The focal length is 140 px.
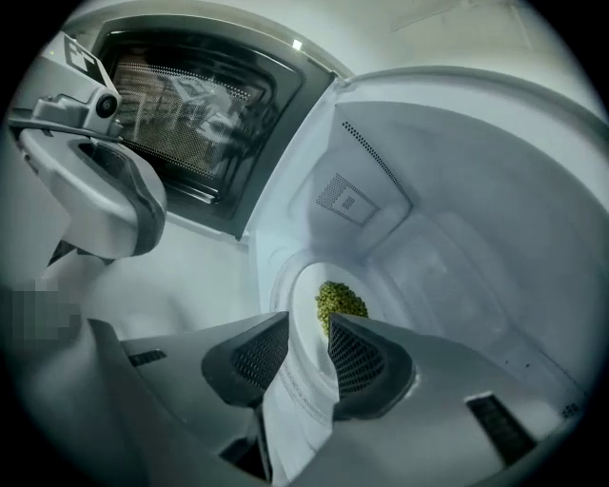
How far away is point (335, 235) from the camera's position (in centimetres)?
26.5

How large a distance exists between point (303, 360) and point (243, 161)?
20.6 centimetres

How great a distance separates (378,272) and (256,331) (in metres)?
0.29

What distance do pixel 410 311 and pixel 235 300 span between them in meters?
0.29

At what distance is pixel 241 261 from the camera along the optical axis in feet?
0.65

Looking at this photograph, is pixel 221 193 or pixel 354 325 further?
pixel 221 193

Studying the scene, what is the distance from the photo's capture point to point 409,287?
0.23 m

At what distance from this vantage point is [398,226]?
27.4 centimetres

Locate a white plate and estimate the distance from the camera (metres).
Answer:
(304, 295), 0.139 metres

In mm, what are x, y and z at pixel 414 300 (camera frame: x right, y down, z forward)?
(205, 108, 219)

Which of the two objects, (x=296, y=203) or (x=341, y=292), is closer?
(x=341, y=292)

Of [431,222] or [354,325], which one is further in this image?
[431,222]

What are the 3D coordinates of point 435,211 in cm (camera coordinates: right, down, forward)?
(21.8, -5.1, 18.8)

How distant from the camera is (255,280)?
147mm

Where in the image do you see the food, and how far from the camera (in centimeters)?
(339,302), 15.4 centimeters

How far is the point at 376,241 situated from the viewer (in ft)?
0.98

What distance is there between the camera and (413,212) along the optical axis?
246mm

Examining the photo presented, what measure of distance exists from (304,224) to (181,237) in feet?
0.59

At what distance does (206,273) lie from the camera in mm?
155
